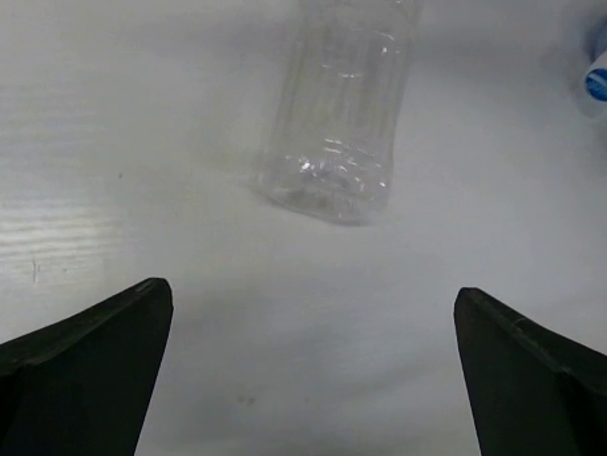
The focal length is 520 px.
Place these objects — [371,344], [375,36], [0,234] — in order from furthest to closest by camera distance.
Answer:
[375,36], [371,344], [0,234]

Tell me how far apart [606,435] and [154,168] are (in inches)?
9.01

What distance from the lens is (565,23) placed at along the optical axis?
1.218 ft

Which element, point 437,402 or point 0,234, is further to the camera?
point 437,402

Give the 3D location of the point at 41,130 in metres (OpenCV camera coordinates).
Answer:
(-0.118, -0.044, 0.241)

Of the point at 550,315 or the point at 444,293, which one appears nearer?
the point at 444,293

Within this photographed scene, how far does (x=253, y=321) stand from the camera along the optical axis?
0.872 ft

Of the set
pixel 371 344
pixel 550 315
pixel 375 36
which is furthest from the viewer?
pixel 550 315

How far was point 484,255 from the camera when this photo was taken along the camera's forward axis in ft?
1.06

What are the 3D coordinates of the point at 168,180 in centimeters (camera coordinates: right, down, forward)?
(-6.6, -2.3, 25.9)

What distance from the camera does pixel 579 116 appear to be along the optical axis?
0.37 meters

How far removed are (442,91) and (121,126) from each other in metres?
0.19

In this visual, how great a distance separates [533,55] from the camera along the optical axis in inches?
14.01

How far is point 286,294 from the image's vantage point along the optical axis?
0.27m

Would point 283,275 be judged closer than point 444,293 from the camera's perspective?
Yes

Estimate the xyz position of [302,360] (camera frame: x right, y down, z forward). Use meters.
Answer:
(0.000, 0.070, 0.273)

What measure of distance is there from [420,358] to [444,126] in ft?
0.47

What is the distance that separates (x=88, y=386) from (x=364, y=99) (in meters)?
0.24

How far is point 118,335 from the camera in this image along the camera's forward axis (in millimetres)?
119

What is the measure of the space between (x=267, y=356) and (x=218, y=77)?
0.15 m

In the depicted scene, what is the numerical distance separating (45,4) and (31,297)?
0.13 metres

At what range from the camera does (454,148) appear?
12.72 inches

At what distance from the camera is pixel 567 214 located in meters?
0.35
